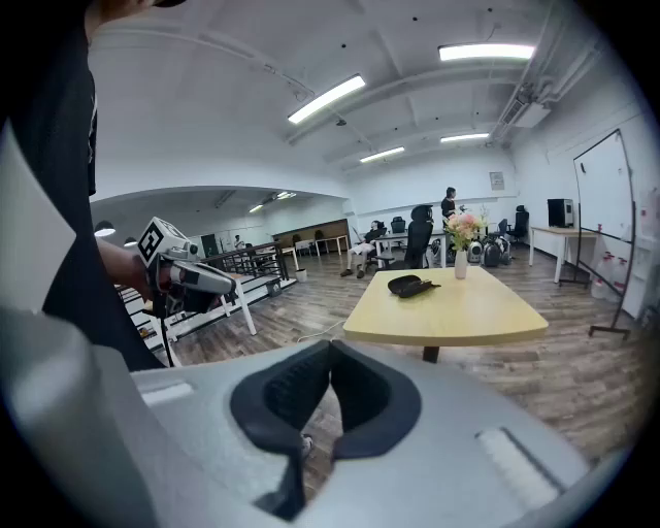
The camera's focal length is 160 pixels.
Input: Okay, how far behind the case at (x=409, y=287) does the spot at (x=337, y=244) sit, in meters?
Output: It's 5.99 meters farther away.
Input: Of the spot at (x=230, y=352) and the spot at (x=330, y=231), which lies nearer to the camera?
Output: The spot at (x=230, y=352) is nearer the lens.
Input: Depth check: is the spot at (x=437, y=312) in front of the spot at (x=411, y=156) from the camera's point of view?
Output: Yes.
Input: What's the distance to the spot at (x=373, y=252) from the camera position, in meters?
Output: Around 3.57 meters.
